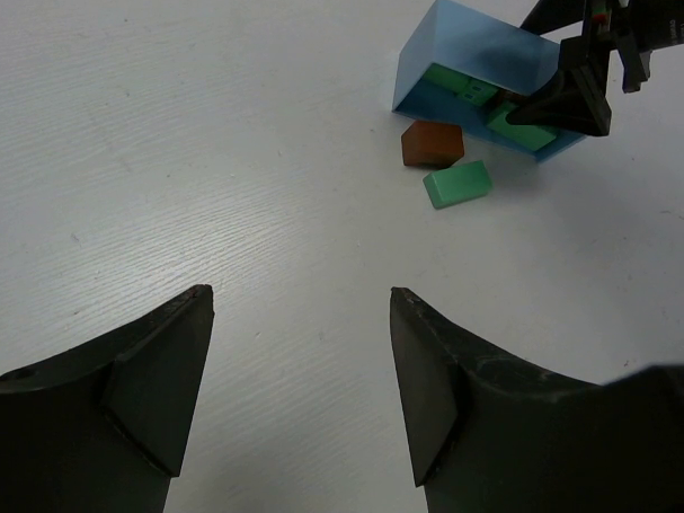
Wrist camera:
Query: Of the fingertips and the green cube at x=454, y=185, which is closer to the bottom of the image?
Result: The fingertips
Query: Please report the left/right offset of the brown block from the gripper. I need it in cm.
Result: Right 10.1 cm
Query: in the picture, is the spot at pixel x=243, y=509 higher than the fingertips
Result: No
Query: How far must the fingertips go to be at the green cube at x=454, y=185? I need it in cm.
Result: About 28.2 cm
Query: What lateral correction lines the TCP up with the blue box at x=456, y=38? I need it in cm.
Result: Right 11.8 cm
